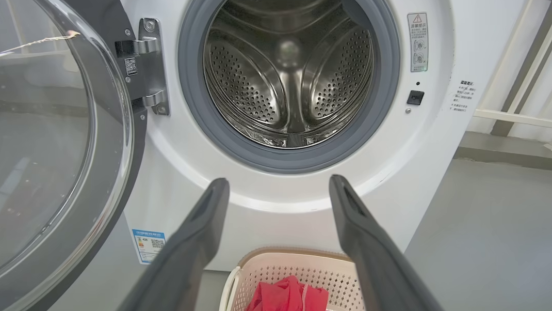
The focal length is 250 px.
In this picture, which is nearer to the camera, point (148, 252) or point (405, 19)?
point (405, 19)

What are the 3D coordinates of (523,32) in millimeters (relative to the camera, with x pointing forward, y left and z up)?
(1010, -1108, 549)

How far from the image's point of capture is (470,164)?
3.779 feet

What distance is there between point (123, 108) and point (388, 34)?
324 mm

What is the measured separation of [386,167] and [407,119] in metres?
0.088

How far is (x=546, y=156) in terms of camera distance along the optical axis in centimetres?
110.5

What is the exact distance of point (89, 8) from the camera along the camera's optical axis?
23.2 cm

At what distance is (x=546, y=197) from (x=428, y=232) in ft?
2.202

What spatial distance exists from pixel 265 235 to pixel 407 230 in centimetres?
27.5

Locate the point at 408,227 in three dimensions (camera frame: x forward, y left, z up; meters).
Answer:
(0.481, -0.253, -0.137)

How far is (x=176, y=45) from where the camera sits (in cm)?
33.6

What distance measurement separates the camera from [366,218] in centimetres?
7.8

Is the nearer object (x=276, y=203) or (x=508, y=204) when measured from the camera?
(x=276, y=203)

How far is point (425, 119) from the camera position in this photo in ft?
1.250

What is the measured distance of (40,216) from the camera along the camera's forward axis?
24.5 centimetres

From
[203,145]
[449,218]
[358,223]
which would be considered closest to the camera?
[358,223]

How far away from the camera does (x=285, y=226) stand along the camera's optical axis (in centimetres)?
48.7
